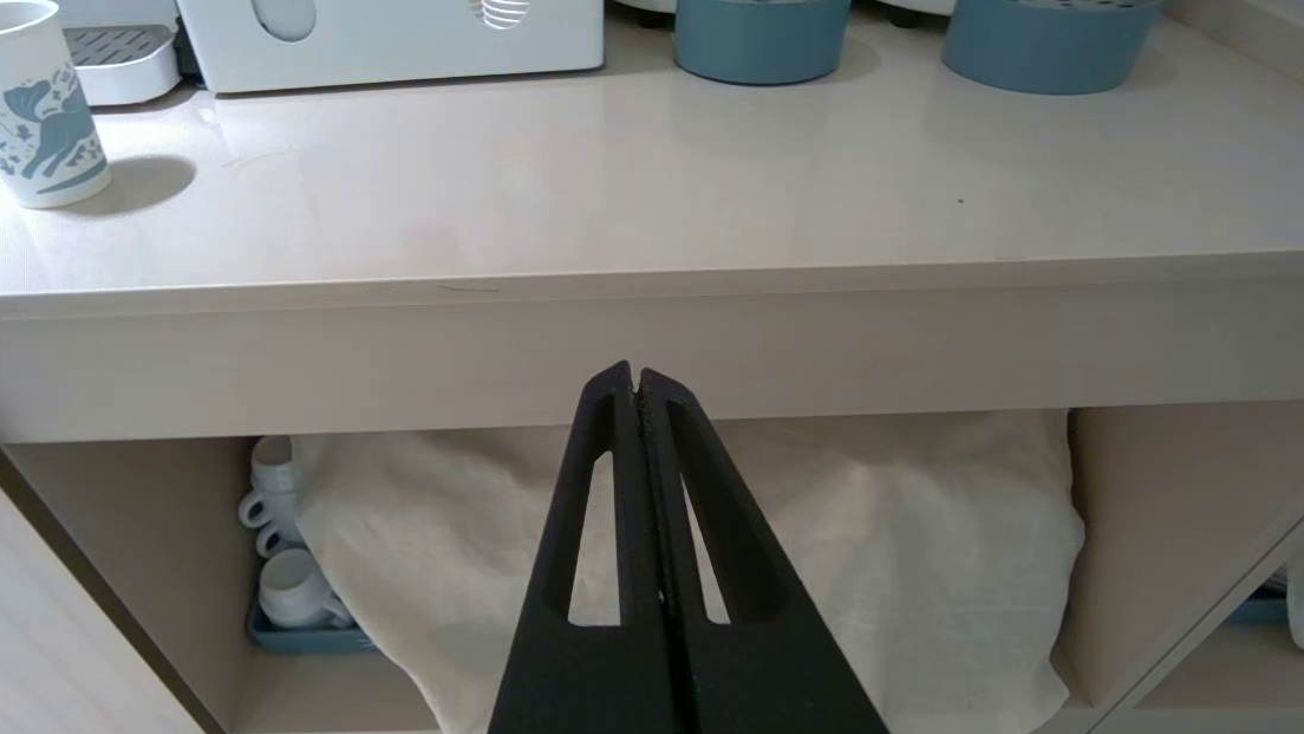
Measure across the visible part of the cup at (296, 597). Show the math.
Physical size ≈ 7.8 cm
Edges: (273, 557), (313, 626)
Size in pixels = √((313 - 273)² + (626 - 557)²) = 80 px
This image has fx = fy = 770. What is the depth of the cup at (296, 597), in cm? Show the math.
Distance = focal length · physical size / size in pixels = 770 · 7.8 / 80 = 75.1 cm
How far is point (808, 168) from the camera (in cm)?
42.9
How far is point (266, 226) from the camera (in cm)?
40.0
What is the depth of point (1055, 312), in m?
0.378
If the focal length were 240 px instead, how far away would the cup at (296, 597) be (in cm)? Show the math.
Distance = focal length · physical size / size in pixels = 240 · 7.8 / 80 = 23.4 cm
